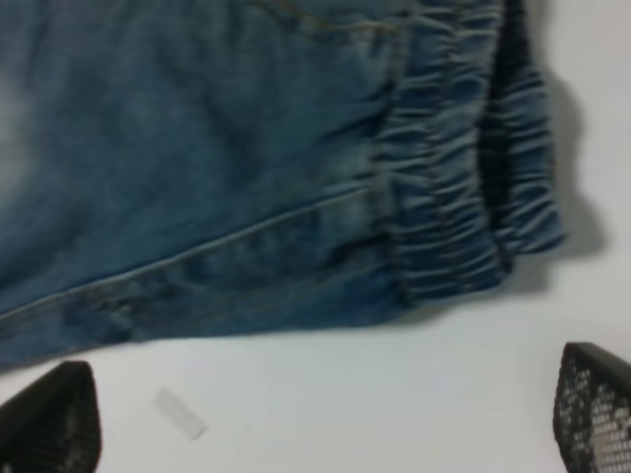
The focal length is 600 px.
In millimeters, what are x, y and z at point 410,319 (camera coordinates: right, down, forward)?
(44, 39, 286)

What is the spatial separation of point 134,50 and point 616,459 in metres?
0.288

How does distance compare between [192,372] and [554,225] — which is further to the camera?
[192,372]

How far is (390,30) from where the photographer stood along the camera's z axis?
266mm

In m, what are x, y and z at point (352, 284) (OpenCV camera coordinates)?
(0.015, 0.020, 0.261)

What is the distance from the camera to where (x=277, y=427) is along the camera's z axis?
0.969ft

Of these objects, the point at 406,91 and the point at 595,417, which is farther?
the point at 406,91

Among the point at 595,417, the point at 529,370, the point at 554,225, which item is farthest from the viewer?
the point at 529,370

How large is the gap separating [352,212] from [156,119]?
120 mm

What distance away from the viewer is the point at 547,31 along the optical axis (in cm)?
28.5

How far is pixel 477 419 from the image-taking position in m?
0.275

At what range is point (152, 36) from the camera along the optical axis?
306 millimetres

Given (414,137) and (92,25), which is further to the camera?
(92,25)

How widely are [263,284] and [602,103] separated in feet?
0.575

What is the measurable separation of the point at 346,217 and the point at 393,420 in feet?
0.339

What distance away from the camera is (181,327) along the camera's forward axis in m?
0.296

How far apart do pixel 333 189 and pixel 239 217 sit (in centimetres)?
4.4

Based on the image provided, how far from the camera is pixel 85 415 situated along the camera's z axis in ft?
0.332

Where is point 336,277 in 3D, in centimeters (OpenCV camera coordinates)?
(0.8, 1.7, 26.3)

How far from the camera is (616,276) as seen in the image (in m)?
0.268

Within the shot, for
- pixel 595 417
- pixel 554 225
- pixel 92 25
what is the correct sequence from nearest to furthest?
pixel 595 417
pixel 554 225
pixel 92 25

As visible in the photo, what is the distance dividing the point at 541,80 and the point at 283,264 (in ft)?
0.442

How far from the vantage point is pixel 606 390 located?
0.320ft
